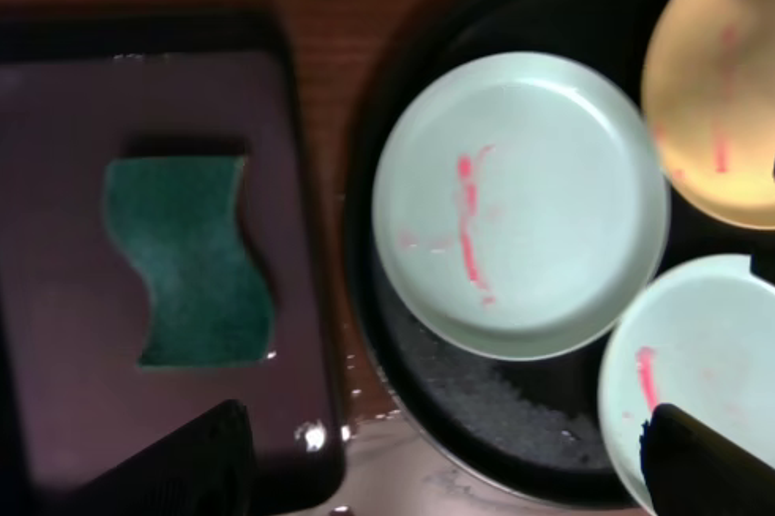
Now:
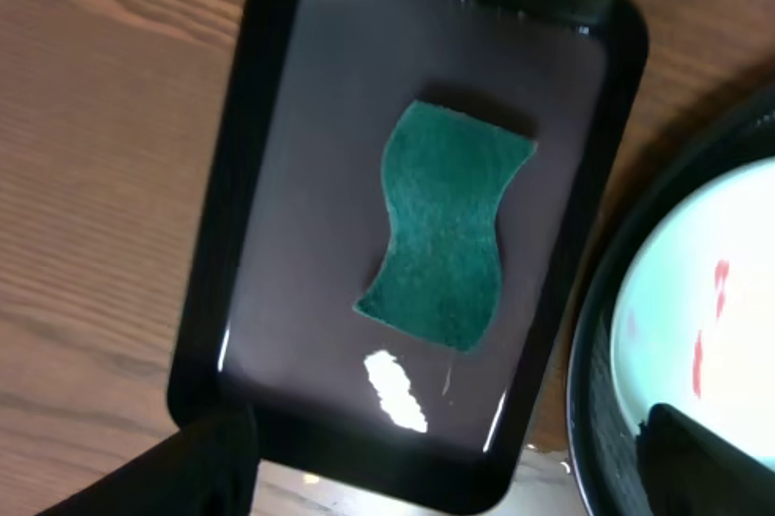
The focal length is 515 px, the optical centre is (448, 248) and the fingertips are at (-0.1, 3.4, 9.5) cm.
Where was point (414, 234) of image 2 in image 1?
[166, 278]
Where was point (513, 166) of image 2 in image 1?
[228, 184]
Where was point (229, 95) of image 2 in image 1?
out of view
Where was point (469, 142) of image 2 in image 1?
[177, 179]
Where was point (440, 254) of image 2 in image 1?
[194, 285]
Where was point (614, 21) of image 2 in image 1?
[260, 31]
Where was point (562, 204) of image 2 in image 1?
[298, 199]
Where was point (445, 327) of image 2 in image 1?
[230, 346]
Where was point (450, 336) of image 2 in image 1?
[239, 352]
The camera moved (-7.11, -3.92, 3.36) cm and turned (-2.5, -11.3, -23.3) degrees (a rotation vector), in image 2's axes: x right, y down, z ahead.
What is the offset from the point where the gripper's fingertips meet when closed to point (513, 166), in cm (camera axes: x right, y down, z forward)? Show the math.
Same point in image 1: (228, 184)
Lens distortion: small
With the camera's turn undone = (228, 184) rotated by (2.5, 11.3, 23.3) degrees = (381, 107)
Parallax in x = 381 - 513 = -132 px
Pixels from centre = 381 - 448 = -67 px
Depth = (focal length * move right - pixels from centre * move ahead) / parallax = (515 * (-7.11) - (-67) * 3.36) / (-132) = (-3661.65 - (-225.12)) / (-132) = -3436.53 / (-132) = 26.0 cm
Right of the camera = (x - centre x) * depth / focal length = (513 - 448) * 26.0 / 515 = 3.3 cm
Down from the camera = (y - centre y) * depth / focal length = (166 - 248) * 26.0 / 515 = -4.1 cm
Offset = (right, down, depth) - fingertips = (3.3, -4.1, 26.0) - (-0.1, 3.4, 9.5) = (3.4, -7.5, 16.5) cm
Between the fingers? no
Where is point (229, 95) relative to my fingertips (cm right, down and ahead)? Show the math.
Same point in image 1: out of view, so can't triangulate
Depth ~ 24.3 cm
Right of the camera = (x - centre x) * depth / focal length = (229 - 448) * 24.3 / 515 = -10.3 cm
Down from the camera = (y - centre y) * depth / focal length = (95 - 248) * 24.3 / 515 = -7.2 cm
Offset = (right, down, depth) - fingertips = (-10.3, -7.2, 24.3) - (-0.1, 3.4, 9.5) = (-10.2, -10.6, 14.8) cm
Between the fingers? no
